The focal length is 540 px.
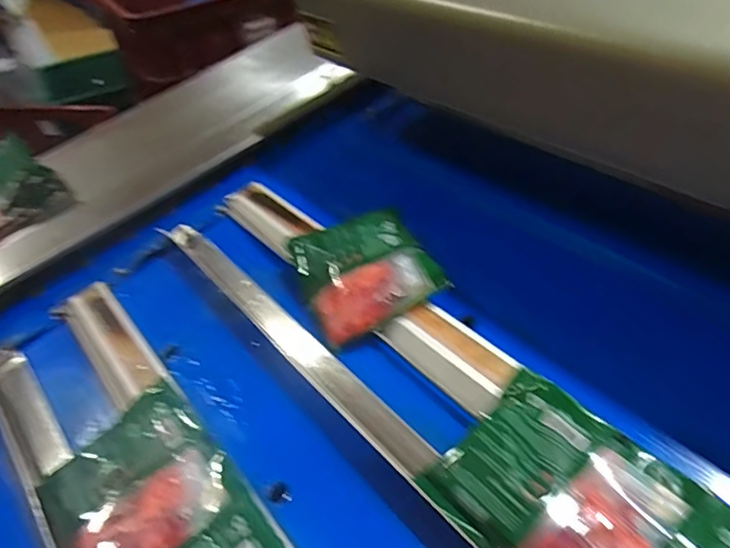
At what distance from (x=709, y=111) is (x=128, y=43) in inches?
37.99

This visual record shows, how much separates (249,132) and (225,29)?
0.515 metres

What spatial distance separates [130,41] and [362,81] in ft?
1.725

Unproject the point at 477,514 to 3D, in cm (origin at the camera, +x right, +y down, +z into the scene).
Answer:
(7.7, 16.4, 36.7)

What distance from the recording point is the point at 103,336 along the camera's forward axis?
0.570m

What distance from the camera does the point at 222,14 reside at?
3.584ft

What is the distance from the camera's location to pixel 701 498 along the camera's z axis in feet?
1.137

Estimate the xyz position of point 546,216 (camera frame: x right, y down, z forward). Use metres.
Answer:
(0.206, -0.065, 0.609)

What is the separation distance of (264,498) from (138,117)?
0.653 metres

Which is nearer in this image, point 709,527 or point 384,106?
point 709,527

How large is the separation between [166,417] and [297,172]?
38.3 centimetres

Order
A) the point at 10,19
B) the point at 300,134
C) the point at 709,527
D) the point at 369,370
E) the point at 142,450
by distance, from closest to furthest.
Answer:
the point at 709,527 < the point at 142,450 < the point at 369,370 < the point at 300,134 < the point at 10,19

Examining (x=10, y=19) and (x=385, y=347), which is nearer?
(x=385, y=347)

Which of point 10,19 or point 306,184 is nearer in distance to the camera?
point 306,184

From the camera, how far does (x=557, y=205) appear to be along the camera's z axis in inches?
24.07

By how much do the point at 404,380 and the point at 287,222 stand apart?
268 mm

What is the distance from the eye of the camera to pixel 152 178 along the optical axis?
0.715m

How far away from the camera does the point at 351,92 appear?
76.8cm

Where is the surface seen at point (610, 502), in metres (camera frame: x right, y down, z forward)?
(0.164, 0.153, 0.358)

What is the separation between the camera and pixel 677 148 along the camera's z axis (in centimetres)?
59.5

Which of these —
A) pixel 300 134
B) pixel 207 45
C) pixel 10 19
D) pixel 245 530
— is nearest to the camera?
pixel 245 530

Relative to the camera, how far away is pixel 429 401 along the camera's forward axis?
0.495 m

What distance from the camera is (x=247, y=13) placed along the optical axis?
108.5 cm
